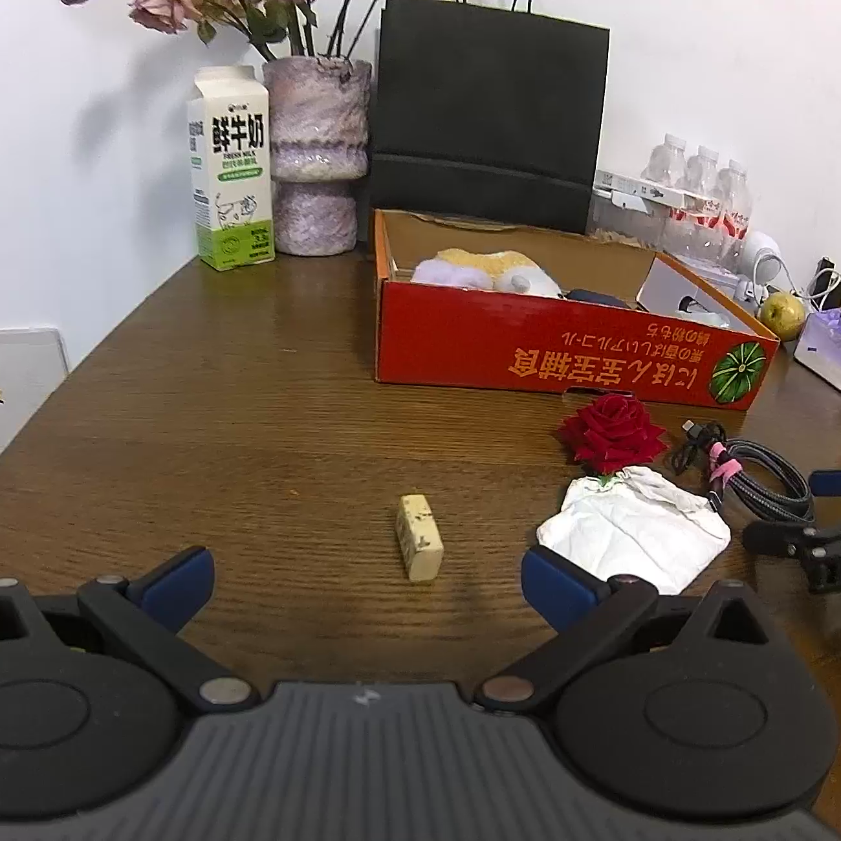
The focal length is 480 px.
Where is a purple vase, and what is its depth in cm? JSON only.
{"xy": [317, 159], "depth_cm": 46.4}
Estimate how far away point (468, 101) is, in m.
0.431
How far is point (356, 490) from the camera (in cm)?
24.0
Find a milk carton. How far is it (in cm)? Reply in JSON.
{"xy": [232, 172], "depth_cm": 44.7}
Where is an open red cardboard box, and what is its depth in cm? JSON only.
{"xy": [565, 353], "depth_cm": 29.8}
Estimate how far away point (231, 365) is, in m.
0.334
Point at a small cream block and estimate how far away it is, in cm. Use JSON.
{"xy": [420, 545], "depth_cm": 18.5}
